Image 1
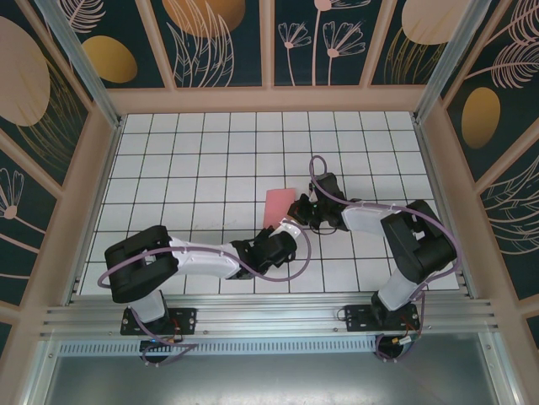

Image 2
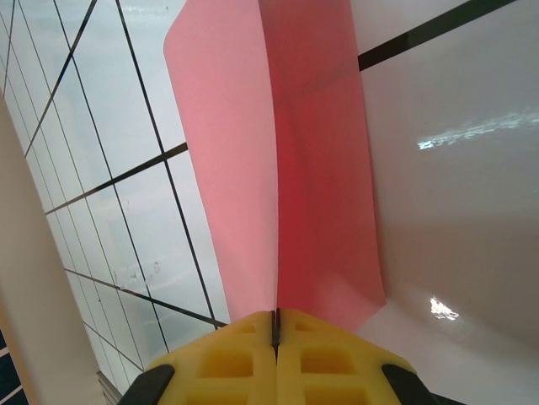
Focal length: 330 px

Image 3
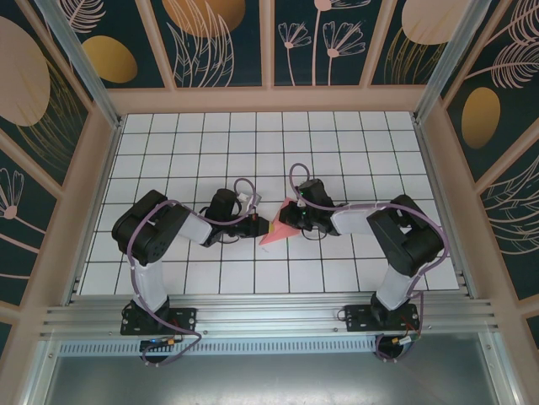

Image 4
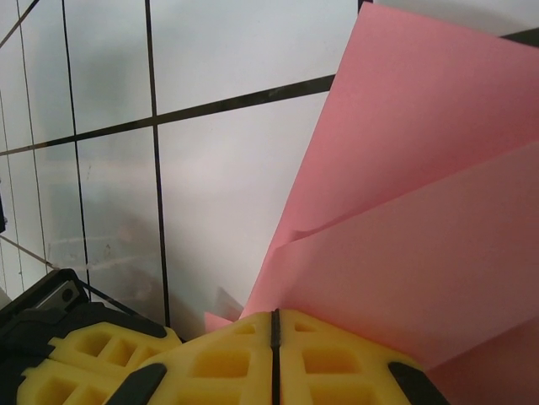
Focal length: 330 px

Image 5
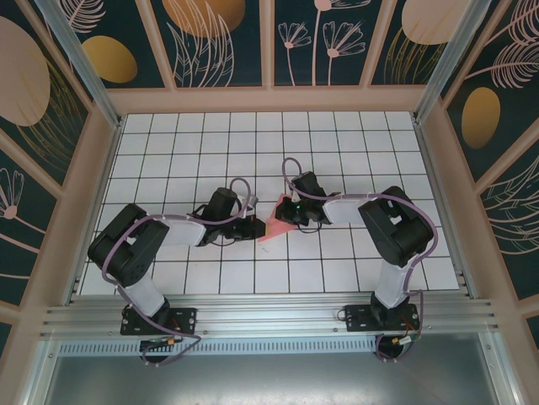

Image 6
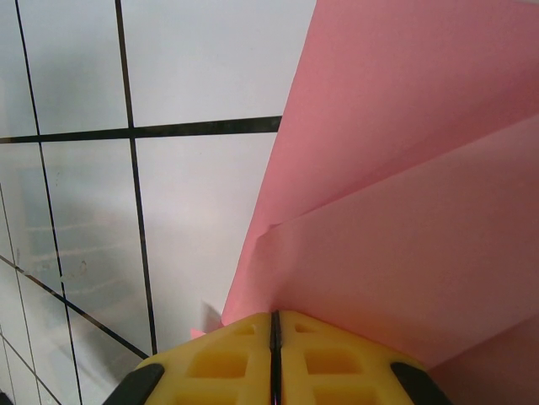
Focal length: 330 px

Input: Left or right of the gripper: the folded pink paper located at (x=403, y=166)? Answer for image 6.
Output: Right
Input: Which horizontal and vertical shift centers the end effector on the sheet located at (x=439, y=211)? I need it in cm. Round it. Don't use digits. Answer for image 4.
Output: Three centimetres right, four centimetres up
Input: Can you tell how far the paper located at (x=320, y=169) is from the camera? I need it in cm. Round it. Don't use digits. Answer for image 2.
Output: Ten centimetres
